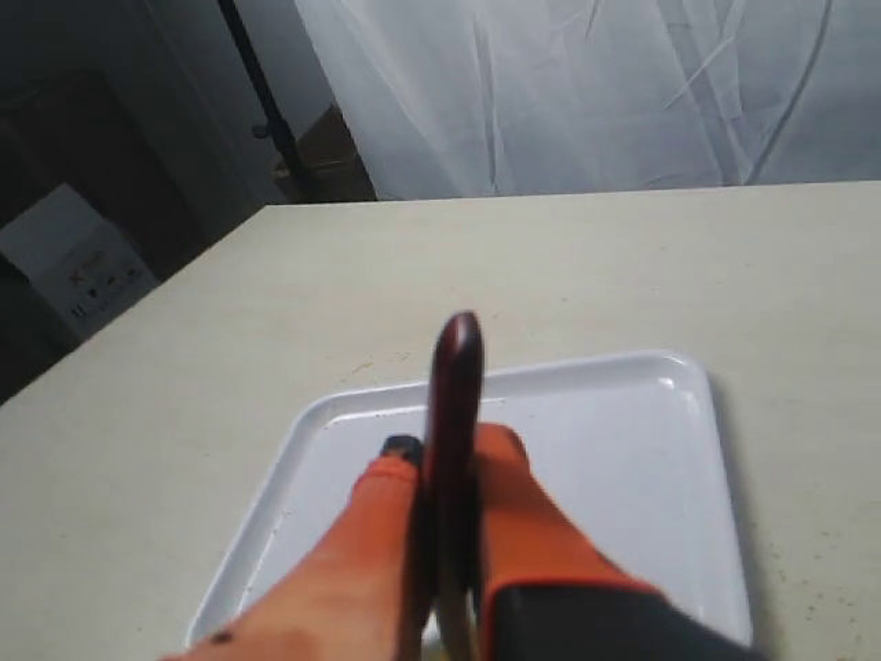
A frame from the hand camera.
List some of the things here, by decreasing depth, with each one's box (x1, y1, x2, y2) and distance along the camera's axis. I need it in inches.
1. cardboard box: [0, 72, 206, 280], 59.8 in
2. cardboard box: [0, 185, 158, 340], 52.9 in
3. cardboard box: [273, 106, 376, 204], 37.7 in
4. white plastic sheet: [297, 0, 831, 198], 30.8 in
5. white tray: [187, 351, 752, 644], 13.9 in

